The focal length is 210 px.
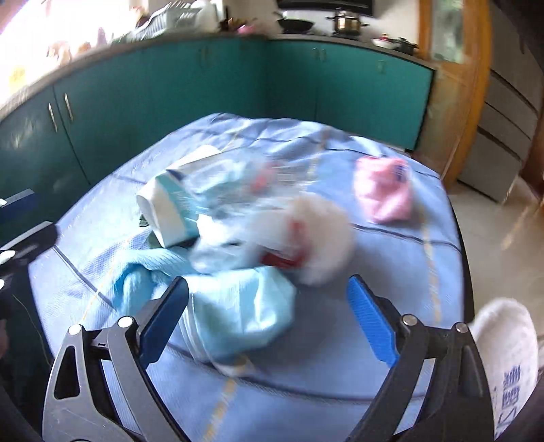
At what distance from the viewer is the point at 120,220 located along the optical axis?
0.714 ft

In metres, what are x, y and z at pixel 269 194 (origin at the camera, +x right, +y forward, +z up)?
(0.000, 0.111, 0.014)

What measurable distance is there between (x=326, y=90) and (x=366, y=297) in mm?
1634

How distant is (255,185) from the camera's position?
4.29 inches

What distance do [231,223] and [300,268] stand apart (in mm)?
55

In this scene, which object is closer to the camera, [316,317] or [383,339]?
[383,339]

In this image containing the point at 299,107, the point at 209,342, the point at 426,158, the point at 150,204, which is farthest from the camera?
the point at 299,107

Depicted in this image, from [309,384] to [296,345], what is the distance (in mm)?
32

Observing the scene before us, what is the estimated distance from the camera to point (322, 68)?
1193mm

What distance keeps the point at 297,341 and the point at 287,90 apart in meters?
1.71

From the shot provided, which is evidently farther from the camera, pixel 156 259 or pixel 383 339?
pixel 156 259

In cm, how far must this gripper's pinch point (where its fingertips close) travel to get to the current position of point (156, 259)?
8.5

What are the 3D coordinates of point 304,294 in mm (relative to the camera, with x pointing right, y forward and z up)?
(28, 157, -58)

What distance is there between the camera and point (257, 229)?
0.398 ft

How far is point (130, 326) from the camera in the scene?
60mm

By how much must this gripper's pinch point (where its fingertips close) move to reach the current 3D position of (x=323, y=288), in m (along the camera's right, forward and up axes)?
(0.042, 0.031, -0.018)

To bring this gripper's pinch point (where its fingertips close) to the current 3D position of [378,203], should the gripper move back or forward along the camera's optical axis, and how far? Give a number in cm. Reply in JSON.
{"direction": "forward", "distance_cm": 6.6}

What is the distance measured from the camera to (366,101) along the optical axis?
4.086ft

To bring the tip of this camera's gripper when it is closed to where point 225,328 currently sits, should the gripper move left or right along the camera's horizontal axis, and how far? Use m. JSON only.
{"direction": "left", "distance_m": 0.026}

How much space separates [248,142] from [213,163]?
25.2cm

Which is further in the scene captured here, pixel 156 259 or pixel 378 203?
pixel 378 203

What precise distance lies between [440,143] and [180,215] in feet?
4.47

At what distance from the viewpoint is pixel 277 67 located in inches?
51.23

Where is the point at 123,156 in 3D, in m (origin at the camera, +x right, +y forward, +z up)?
(-0.538, 0.612, 0.238)

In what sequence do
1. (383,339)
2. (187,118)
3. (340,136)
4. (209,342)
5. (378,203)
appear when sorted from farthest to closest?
(187,118), (340,136), (378,203), (209,342), (383,339)

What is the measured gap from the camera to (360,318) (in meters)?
0.09

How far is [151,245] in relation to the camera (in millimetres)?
169
